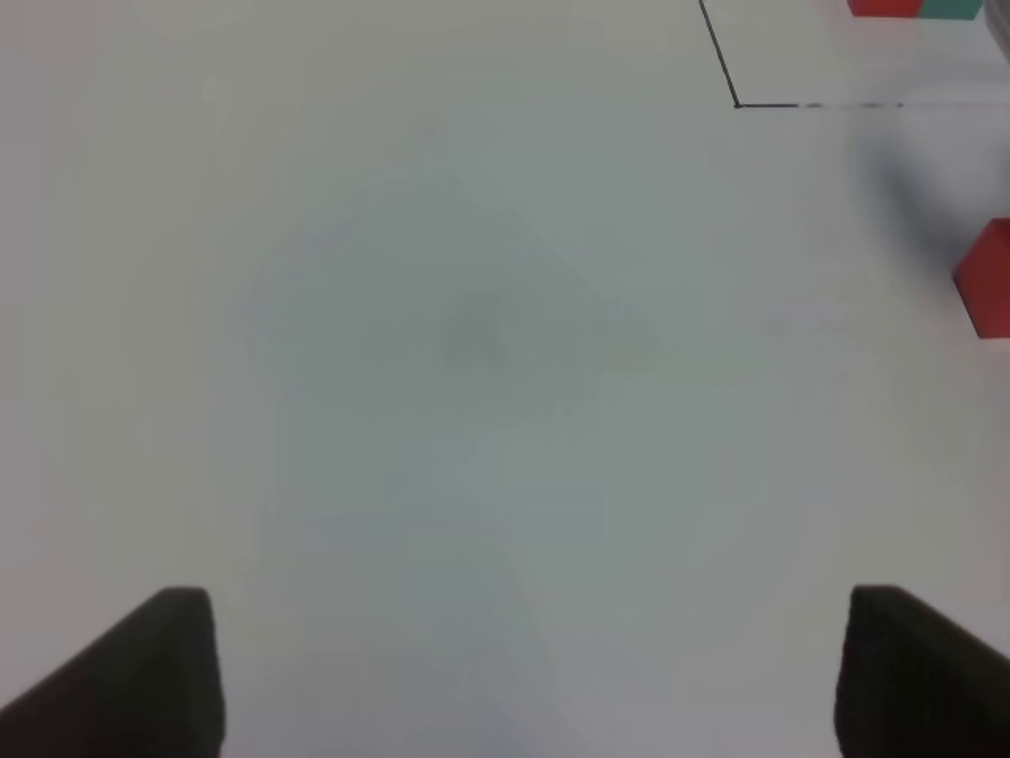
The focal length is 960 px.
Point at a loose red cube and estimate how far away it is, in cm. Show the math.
Location: (985, 281)
Endpoints: (981, 231), (981, 338)
Span in the image = 338 - 231 = 107 px
Real span ≈ 4.9 cm
Distance = focal length · real span / span in the image = 960 · 4.9 / 107 = 44.0 cm
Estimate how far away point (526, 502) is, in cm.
38.3
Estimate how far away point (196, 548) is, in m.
0.36
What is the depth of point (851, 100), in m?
0.53
